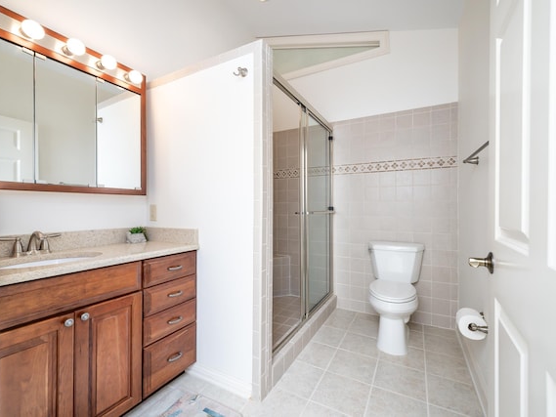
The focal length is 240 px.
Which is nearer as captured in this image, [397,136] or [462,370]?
[462,370]

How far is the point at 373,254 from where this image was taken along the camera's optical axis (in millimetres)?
2280

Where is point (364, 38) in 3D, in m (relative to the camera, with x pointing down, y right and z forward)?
(-1.72, 0.89, 2.47)

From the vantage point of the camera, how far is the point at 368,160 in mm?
2496

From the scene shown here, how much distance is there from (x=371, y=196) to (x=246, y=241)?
5.19 ft

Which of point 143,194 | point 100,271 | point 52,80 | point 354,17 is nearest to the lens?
point 100,271

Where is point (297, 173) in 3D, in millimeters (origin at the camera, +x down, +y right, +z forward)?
(-335, 190, 2331)

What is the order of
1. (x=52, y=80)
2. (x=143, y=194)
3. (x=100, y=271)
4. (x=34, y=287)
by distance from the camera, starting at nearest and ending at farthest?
(x=34, y=287) → (x=100, y=271) → (x=52, y=80) → (x=143, y=194)

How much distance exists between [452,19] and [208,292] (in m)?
2.95

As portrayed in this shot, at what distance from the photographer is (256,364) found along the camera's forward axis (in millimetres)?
1404

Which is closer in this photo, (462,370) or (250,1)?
(462,370)

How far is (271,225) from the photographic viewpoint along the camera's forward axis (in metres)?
1.48

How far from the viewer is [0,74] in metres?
1.25

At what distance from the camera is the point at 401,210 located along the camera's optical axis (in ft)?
7.72

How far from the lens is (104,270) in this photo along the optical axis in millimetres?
1180

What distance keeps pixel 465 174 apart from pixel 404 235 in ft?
2.43

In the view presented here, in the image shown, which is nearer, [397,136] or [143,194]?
[143,194]

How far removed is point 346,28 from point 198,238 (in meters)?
2.49

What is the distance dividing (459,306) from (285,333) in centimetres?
153

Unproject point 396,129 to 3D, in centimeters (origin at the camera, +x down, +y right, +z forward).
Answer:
(-77, 116, 237)

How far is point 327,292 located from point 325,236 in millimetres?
604

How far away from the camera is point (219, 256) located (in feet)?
5.05

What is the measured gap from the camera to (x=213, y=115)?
5.10 ft
